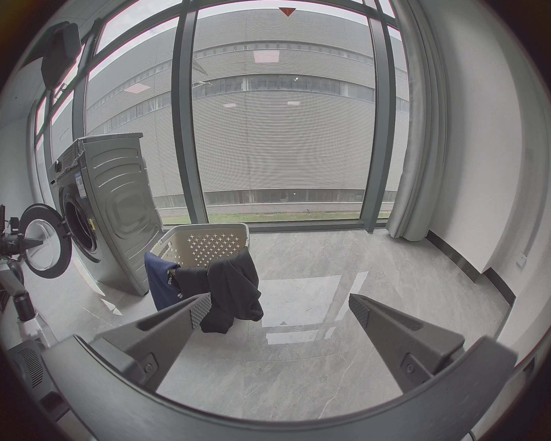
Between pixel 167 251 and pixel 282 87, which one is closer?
pixel 167 251

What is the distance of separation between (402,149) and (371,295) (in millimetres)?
1179

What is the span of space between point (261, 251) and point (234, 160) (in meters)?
0.70

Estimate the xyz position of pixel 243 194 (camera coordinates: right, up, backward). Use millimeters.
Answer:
(-260, 210, -1185)

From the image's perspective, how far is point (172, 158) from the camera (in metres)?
0.98

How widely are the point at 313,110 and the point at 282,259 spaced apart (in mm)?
1071

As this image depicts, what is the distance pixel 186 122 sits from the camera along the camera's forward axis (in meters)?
0.83

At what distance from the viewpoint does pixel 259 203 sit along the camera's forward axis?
48.31 inches

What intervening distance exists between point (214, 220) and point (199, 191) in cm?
29.4

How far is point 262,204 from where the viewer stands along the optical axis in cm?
123.1

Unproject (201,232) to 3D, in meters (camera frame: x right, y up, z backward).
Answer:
(-0.345, -0.059, -0.649)

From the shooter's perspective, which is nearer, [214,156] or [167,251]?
[167,251]

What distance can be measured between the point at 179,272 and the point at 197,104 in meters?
1.13

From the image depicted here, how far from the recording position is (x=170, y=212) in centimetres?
119.7

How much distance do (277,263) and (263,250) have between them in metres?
0.17

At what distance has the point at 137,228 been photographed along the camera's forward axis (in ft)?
2.03

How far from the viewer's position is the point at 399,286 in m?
0.67

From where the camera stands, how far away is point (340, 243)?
1.08 m

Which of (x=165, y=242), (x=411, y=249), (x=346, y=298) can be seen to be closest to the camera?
(x=165, y=242)

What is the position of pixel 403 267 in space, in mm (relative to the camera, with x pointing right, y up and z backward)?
(869, -319, -794)

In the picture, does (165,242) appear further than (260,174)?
No

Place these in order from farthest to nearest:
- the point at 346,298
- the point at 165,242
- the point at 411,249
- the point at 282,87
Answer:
the point at 411,249, the point at 282,87, the point at 346,298, the point at 165,242

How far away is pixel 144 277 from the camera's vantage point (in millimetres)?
632
